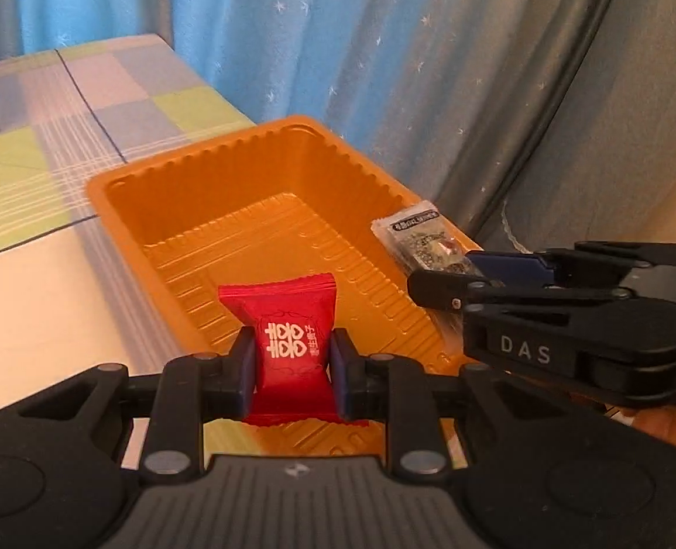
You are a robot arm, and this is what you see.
Q: If you measured from the camera, would pixel 165,53 or pixel 229,383 be closer?
A: That would be pixel 229,383.
Q: Which object, the orange plastic tray at 167,189 or pixel 352,111, has more distance to the camera?
A: The farther one is pixel 352,111.
Q: Which has the larger distance to the camera, pixel 453,216 or the red candy packet at 290,330?
A: My answer is pixel 453,216.
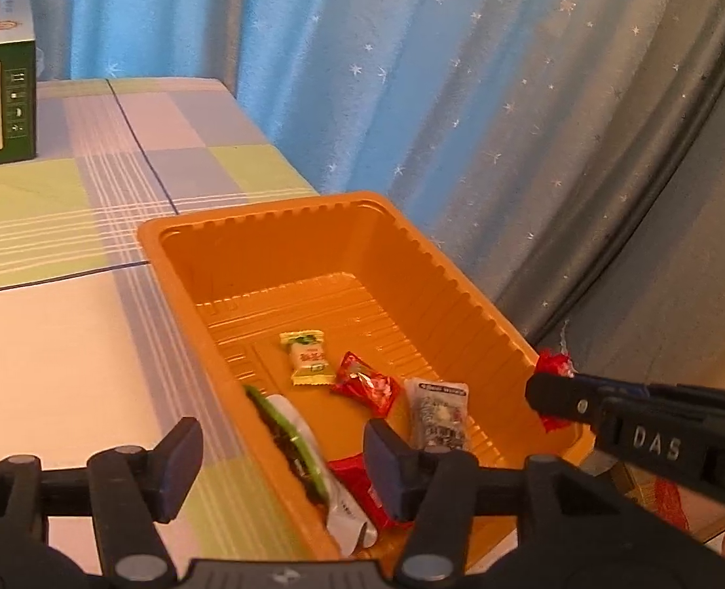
Q: If you measured from the camera, would the grey packet at 438,413 or pixel 514,290 be closer?
A: That would be the grey packet at 438,413.
Q: Which object, the yellow candy at 308,359 or pixel 618,228, has more distance to the camera?
A: The farther one is pixel 618,228.
